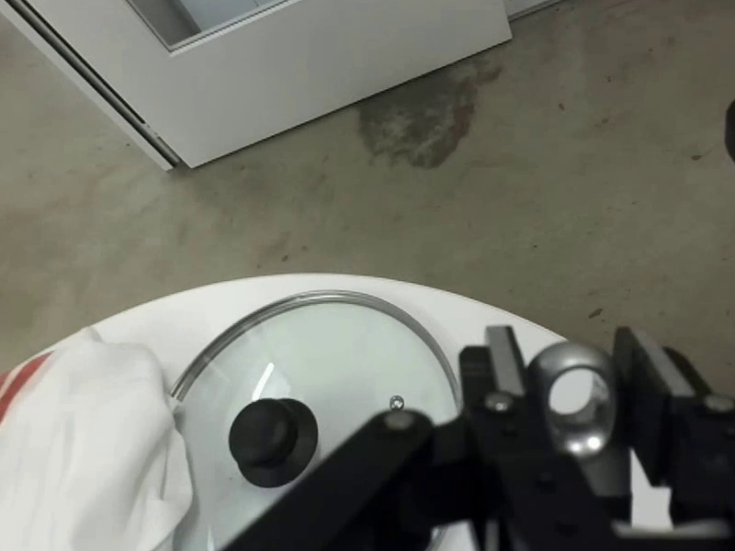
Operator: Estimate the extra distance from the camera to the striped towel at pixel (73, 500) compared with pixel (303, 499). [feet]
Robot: 1.2 ft
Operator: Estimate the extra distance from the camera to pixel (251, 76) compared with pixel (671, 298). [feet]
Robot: 1.8 ft
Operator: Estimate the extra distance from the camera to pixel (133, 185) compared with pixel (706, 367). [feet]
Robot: 3.2 ft
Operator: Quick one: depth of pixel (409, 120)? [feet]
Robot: 5.8 ft
